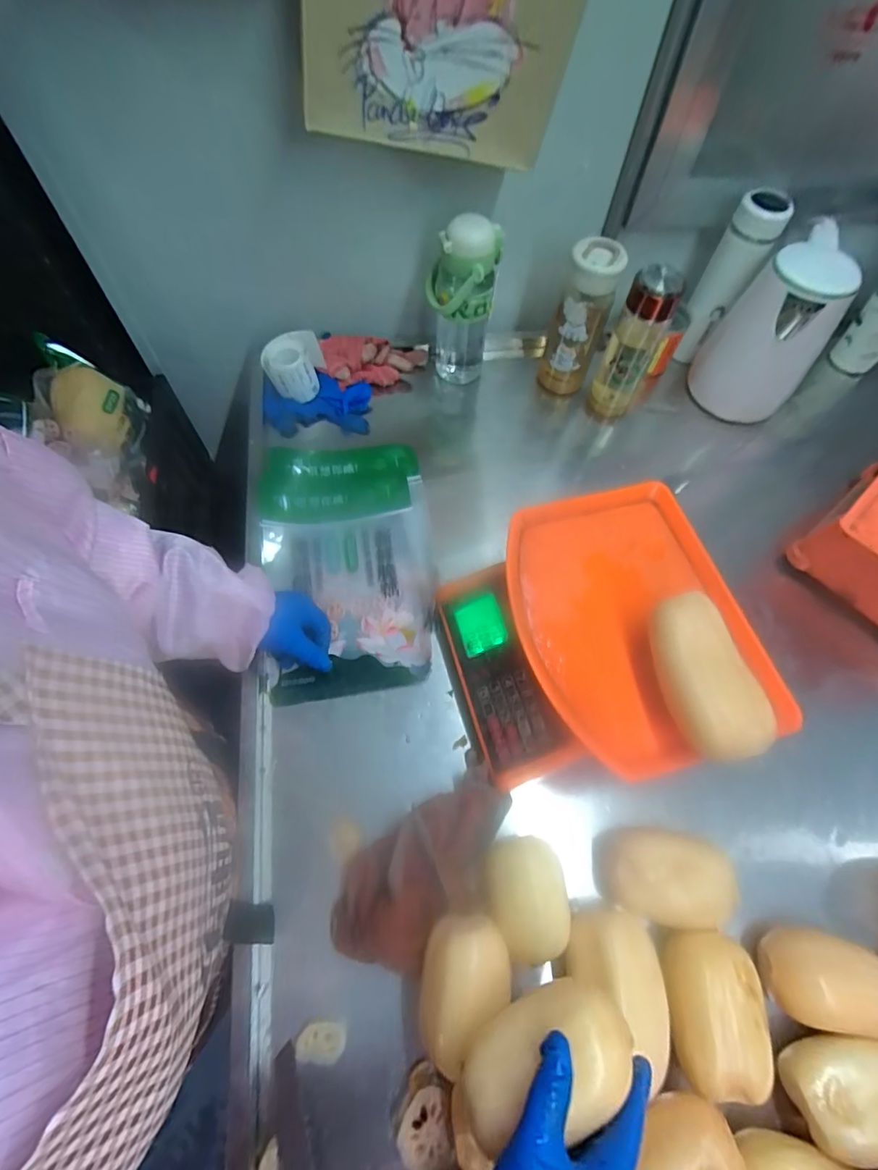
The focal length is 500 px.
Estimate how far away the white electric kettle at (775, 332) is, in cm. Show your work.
Opposite edges: (836, 221), (701, 409)
Actual size ≈ 33.7 cm
Apparent size = √((836 − 701)² + (409 − 221)²) = 231 px
Distance = focal length × actual size / apparent size = 500 × 33.7 / 231 = 72.9 cm
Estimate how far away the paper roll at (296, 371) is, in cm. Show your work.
Opposite edges: (300, 330), (300, 403)
Actual size ≈ 10.7 cm
Apparent size = 403 − 330 = 73 px
Distance = focal length × actual size / apparent size = 500 × 10.7 / 73 = 73.3 cm
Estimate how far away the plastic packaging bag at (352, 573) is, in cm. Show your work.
Opposite edges: (338, 449), (356, 694)
Actual size ≈ 31.9 cm
Apparent size = √((356 − 338)² + (694 − 449)²) = 246 px
Distance = focal length × actual size / apparent size = 500 × 31.9 / 246 = 64.8 cm
